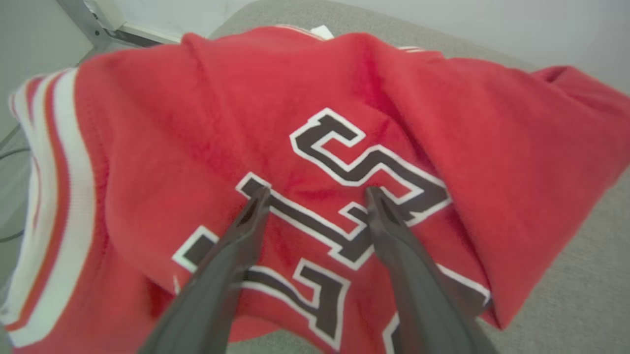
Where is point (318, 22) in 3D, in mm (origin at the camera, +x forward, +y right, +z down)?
(256, 5, -184)

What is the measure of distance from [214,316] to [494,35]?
491 mm

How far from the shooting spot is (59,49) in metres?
0.535

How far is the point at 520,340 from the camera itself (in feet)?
0.410

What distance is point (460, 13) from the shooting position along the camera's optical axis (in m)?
0.334

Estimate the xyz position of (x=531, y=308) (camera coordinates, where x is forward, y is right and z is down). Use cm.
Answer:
(13.1, 12.9, 7.1)

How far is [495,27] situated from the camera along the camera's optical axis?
333mm

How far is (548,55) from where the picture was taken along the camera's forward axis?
33.4cm

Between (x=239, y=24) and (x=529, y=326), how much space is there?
34.4 cm

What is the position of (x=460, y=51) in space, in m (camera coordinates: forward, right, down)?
(0.245, 0.157, -0.147)

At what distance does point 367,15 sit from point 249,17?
137mm

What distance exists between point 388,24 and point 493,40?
214 mm

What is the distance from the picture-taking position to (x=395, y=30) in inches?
10.08

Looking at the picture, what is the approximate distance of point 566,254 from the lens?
0.145 metres

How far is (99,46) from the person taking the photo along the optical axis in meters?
0.592

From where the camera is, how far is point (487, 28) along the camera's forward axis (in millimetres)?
338

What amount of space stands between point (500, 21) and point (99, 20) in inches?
34.20
